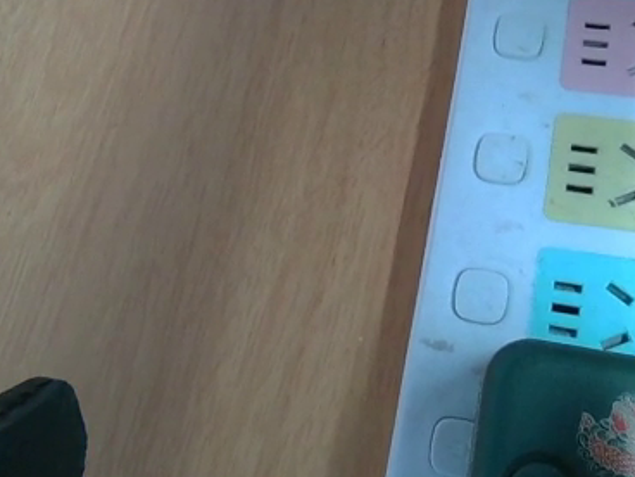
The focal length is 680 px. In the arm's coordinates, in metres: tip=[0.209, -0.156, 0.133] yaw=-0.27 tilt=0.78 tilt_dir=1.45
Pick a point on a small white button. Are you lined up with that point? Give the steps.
Small white button: at (480, 292)
Spot straight below the gripper: (451, 411)
Gap right in the image ≈ 0.009 m
Gap up in the image ≈ 0.032 m
Image right, in the arm's axes = (cos(yaw), sin(yaw)) = (cos(-0.27), sin(-0.27)) = (0.964, -0.267)
Image up, in the arm's axes = (-sin(yaw), cos(yaw)) = (0.267, 0.964)
Move = gap right * image right + gap up * image up = 0.009 * (0.964, -0.267) + 0.032 * (0.267, 0.964) = (0.017, 0.028) m
Goal = tip + move = (0.209, -0.156) + (0.017, 0.028) = (0.226, -0.128) m
Length of the move = sqrt(0.017^2 + 0.028^2) = 0.033 m
Lined up (within 0.02 m)? 0.033 >= 0.02, so no
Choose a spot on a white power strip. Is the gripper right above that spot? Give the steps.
White power strip: at (618, 249)
Spot straight below the gripper: (451, 411)
Gap right in the image ≈ 0.048 m
Gap up in the image ≈ 0.044 m
Image right, in the arm's axes = (cos(yaw), sin(yaw)) = (cos(-0.27), sin(-0.27)) = (0.964, -0.267)
Image up, in the arm's axes = (-sin(yaw), cos(yaw)) = (0.267, 0.964)
Move = gap right * image right + gap up * image up = 0.048 * (0.964, -0.267) + 0.044 * (0.267, 0.964) = (0.058, 0.030) m
Goal = tip + move = (0.209, -0.156) + (0.058, 0.030) = (0.267, -0.126) m
Length of the move = sqrt(0.058^2 + 0.030^2) = 0.065 m
Lined up (within 0.02 m)? 0.065 >= 0.02, so no
